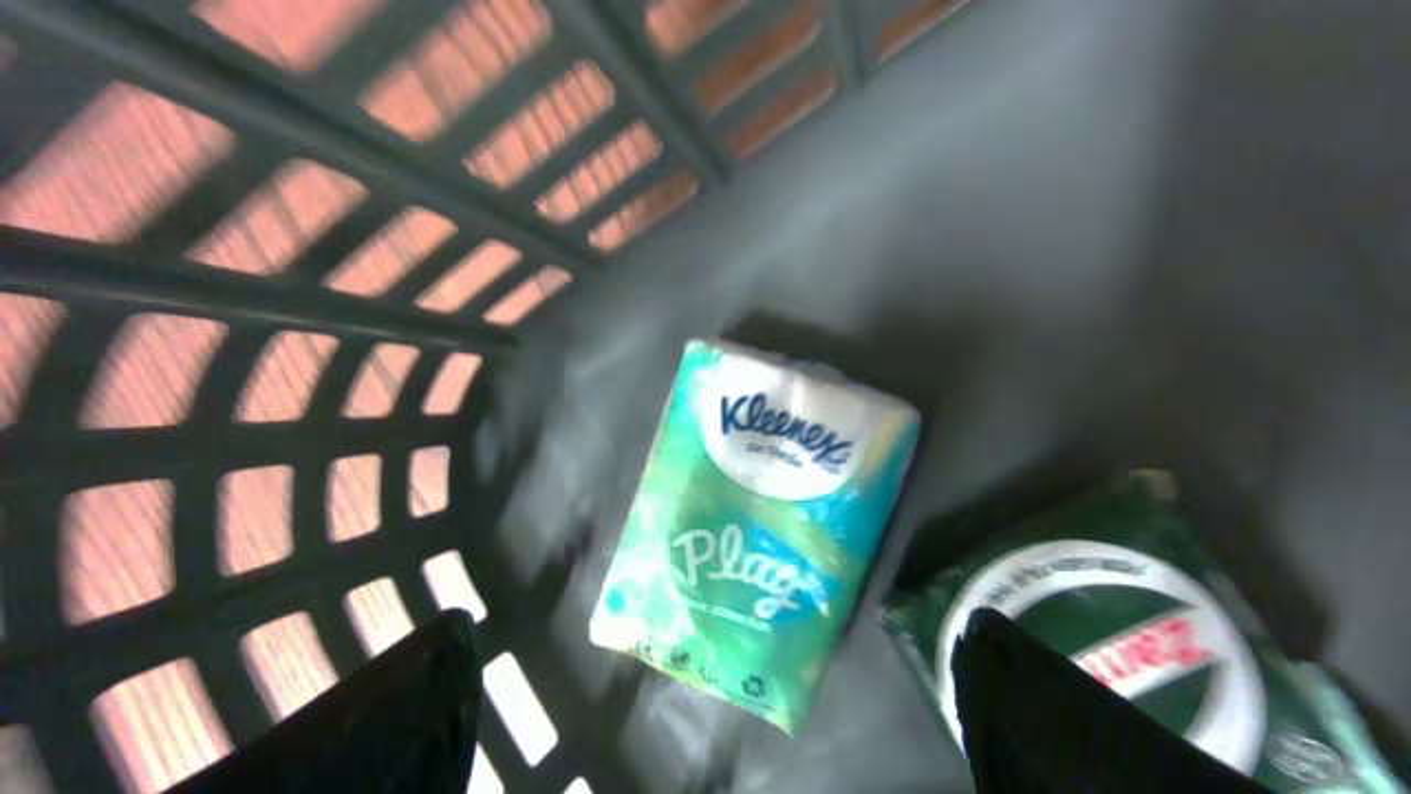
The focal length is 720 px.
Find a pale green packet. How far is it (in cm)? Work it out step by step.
Location: (781, 451)
Edge pixels: (696, 687), (809, 371)
Size in the image = √((809 − 696)² + (687 − 371)²) = 336 px
True size ≈ 7.2 cm
Depth = focal length × true size / size in the image = 720 × 7.2 / 336 = 15.4 cm
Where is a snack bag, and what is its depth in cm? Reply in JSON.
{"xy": [1099, 574], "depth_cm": 14.4}
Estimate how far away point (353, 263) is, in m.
0.122
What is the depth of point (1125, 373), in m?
0.168
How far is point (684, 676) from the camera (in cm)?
15.4
